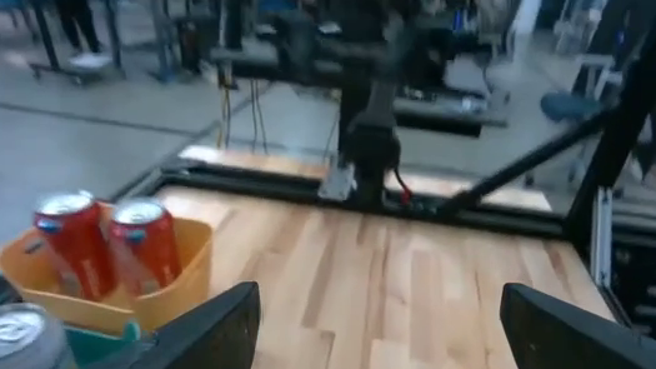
Operator: Relative to my fingertips, how far to the side is the orange rectangular plastic bin at (155, 308) in mm? No need to be exact. Don't use digits.
Robot: Two hundred four millimetres left.
Operator: left shift needed to align gripper with the silver-grey soda can at (10, 345)? Answer yes or no.
Robot: Yes.
Operator: Find how much the orange rectangular plastic bin at (155, 308) is above or below the end effector axis, per the wrist camera. Answer in mm. No need to be exact. Don't use digits.
Robot: One hundred fifty-nine millimetres down.
Operator: Along the approach direction, how far must the gripper still advance to reach the silver-grey soda can at (10, 345) in mm? No need to be exact. Don't use digits.
Robot: One hundred thirty-six millimetres.
